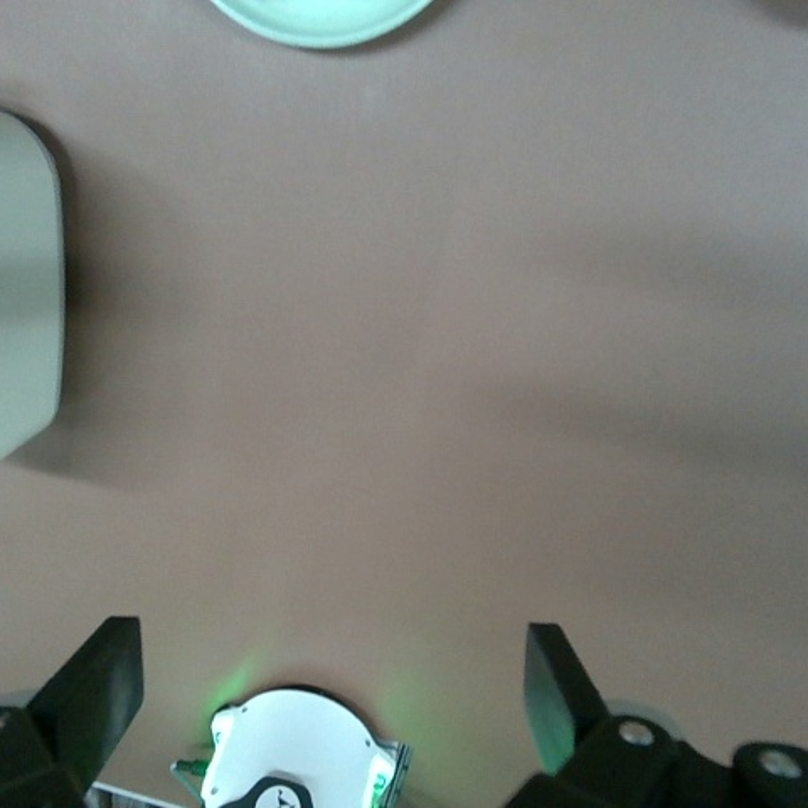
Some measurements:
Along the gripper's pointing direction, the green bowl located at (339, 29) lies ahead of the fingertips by 9.6 in.
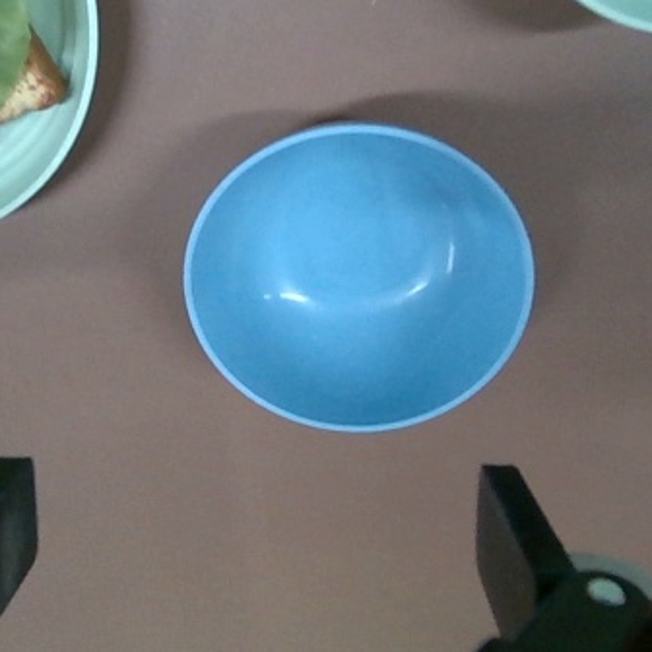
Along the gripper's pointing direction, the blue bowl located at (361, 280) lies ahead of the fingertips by 7.2 in.
